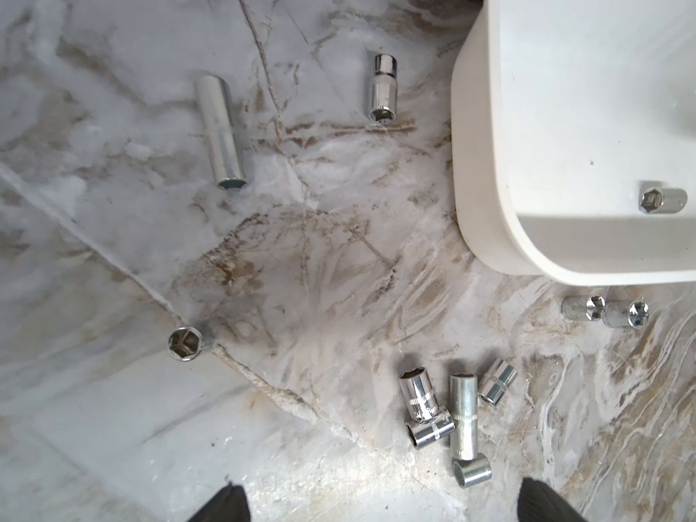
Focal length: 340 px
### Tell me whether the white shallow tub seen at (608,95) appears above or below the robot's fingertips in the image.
The white shallow tub seen at (608,95) appears above the robot's fingertips in the image.

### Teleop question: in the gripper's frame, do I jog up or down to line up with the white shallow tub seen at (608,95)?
The gripper should go up.

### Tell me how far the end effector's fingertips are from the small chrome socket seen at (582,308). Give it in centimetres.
About 19 cm.

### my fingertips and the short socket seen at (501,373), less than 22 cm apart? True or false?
true

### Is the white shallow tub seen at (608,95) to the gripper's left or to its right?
From what I can see, right.

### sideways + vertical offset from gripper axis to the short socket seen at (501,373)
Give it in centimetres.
It's 7 cm right and 4 cm down.

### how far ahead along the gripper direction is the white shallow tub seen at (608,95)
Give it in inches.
9 in in the pointing direction.

